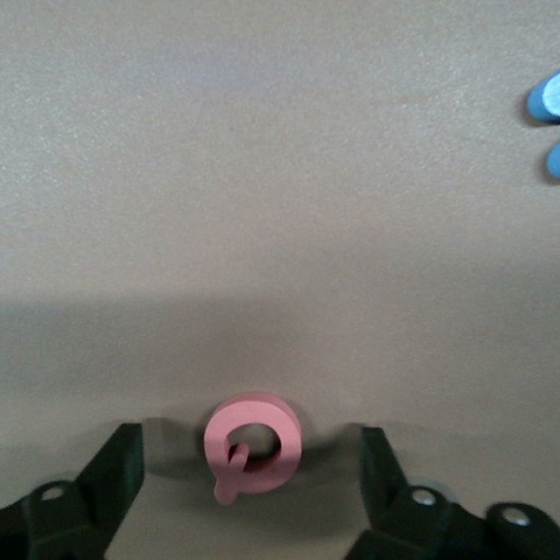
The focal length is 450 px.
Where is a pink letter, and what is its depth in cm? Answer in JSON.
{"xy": [259, 477], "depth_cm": 14.7}
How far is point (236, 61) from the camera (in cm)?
13.5
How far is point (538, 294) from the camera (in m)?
0.14
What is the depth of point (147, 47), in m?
0.14
